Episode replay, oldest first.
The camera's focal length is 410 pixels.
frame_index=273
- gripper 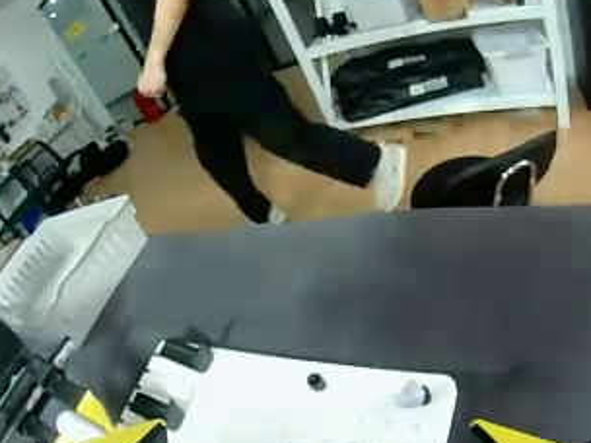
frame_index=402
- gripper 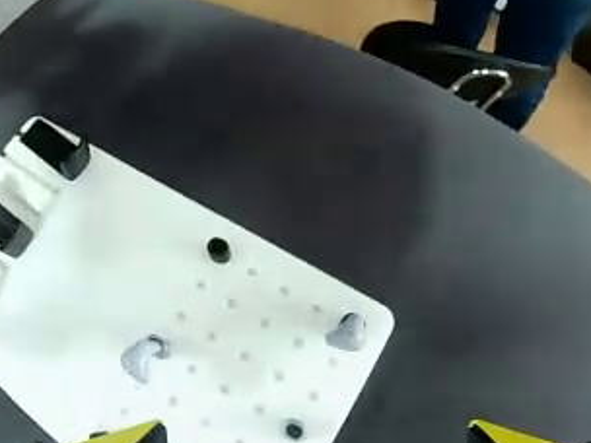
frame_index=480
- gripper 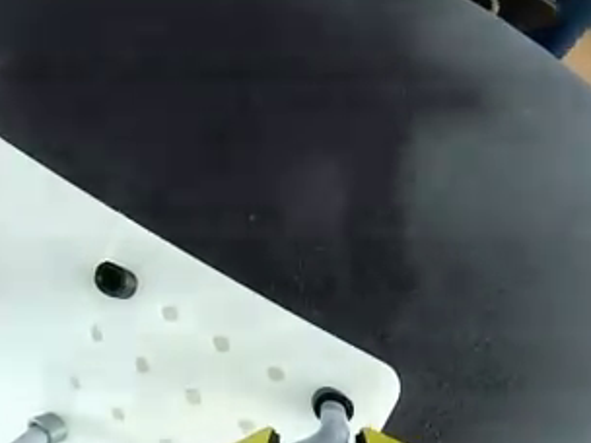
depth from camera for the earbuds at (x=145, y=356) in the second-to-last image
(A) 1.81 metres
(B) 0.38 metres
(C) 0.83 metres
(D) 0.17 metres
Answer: D
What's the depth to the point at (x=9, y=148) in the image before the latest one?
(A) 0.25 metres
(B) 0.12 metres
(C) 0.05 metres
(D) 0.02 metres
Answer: A
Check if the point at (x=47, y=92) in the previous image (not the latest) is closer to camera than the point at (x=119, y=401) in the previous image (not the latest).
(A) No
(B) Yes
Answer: A
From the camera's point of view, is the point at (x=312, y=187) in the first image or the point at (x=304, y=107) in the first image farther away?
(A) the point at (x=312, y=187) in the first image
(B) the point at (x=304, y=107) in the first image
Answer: B
